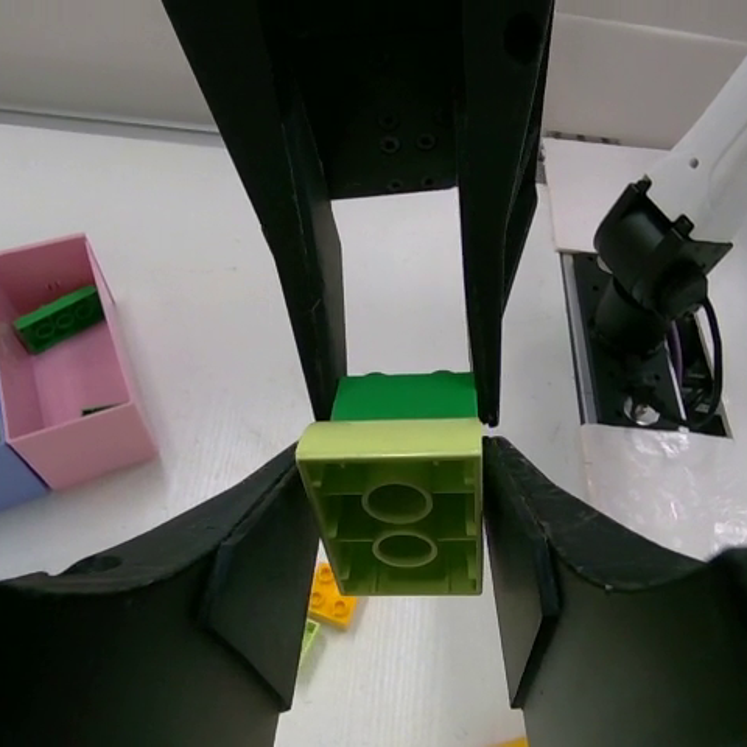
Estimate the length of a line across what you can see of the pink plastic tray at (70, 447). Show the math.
Physical size ~ 18.0 cm
Endpoints: (24, 246), (91, 478)
Apparent size = sqrt((91 - 24)**2 + (478 - 246)**2) = 241 px
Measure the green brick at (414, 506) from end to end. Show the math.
Physical size ~ 3.5 cm
Endpoints: (314, 510), (481, 505)
Apparent size = sqrt((481 - 314)**2 + (510 - 505)**2) = 167 px
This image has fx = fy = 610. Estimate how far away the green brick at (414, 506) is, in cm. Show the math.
Distance = focal length * physical size / apparent size = 610 * 3.5 / 167 = 12.8 cm
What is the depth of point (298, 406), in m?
0.479
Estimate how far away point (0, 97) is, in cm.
69.1
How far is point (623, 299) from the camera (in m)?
0.500
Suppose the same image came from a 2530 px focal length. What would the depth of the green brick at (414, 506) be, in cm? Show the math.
Distance = focal length * physical size / apparent size = 2530 * 3.5 / 167 = 53.0 cm
